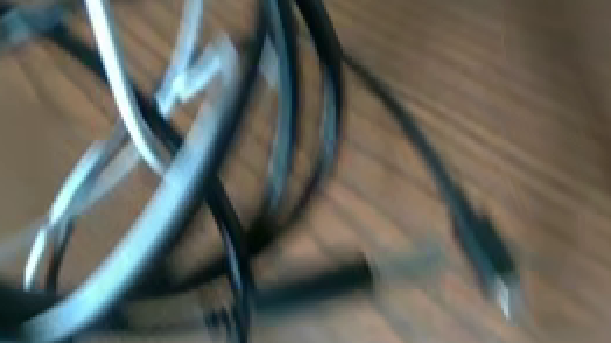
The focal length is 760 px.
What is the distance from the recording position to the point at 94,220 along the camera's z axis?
353 mm

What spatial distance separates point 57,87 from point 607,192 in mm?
267

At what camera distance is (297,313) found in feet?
0.973

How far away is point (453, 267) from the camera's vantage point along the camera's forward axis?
27.8 centimetres

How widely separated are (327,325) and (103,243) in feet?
0.391

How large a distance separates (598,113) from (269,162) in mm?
120

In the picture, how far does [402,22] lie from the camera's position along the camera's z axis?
12.43 inches

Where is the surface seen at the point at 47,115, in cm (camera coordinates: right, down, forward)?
(-13.6, -3.0, 38.7)

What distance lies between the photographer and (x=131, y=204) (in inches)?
13.61

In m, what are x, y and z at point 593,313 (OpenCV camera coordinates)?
(0.091, 0.046, 0.256)

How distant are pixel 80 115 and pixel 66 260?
75 mm

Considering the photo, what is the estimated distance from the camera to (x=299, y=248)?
1.000 ft

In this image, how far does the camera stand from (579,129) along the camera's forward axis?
275 millimetres

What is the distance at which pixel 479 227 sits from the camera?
0.279m

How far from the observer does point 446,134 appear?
0.965ft

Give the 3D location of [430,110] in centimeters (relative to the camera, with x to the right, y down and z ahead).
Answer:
(4.6, -2.3, 29.9)

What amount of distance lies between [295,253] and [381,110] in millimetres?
66

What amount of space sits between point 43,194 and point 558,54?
245 mm
